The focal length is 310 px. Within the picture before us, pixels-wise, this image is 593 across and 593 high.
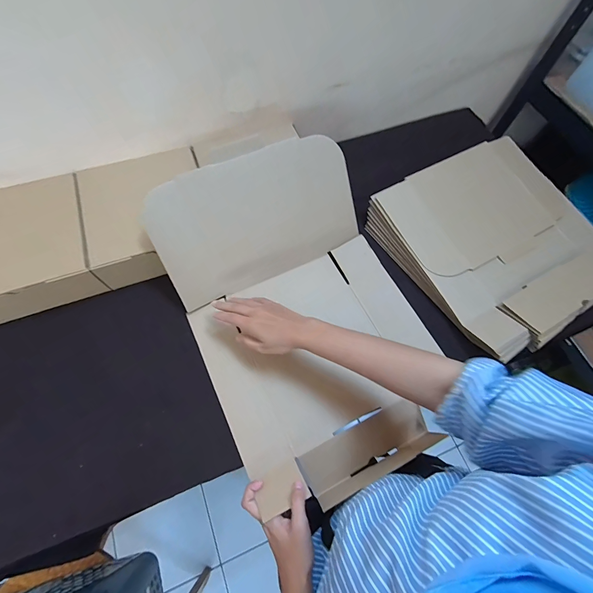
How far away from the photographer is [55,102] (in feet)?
1.889

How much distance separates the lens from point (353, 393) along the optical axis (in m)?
0.494

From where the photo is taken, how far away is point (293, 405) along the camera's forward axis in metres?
0.486

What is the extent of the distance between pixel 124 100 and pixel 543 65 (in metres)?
0.900

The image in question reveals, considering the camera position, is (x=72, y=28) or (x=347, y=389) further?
(x=72, y=28)

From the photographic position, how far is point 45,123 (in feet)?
1.879

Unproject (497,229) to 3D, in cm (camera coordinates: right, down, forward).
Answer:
(36.7, -12.3, 57.1)

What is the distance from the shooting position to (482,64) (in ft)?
2.274

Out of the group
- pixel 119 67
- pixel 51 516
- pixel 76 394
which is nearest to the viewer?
pixel 51 516

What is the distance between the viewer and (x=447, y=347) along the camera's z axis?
19.96 inches

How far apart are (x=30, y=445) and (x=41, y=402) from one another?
0.195 ft

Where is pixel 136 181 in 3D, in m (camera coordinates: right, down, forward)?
(-0.294, -0.211, 0.573)

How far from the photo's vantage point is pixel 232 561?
103.5cm

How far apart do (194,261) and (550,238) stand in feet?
2.085

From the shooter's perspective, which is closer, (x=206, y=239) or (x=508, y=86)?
(x=206, y=239)

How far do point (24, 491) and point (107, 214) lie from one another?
0.423 metres

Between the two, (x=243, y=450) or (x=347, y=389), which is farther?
(x=347, y=389)

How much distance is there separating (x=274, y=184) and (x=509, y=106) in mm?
687

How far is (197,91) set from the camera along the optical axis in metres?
0.660

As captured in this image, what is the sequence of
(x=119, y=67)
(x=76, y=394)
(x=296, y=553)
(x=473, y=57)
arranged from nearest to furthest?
(x=296, y=553) < (x=76, y=394) < (x=119, y=67) < (x=473, y=57)

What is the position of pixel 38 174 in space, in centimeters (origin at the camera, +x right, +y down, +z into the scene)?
(-47.5, -22.4, 57.4)

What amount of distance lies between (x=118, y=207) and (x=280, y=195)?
0.288m

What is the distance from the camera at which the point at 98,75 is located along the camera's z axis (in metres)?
0.601
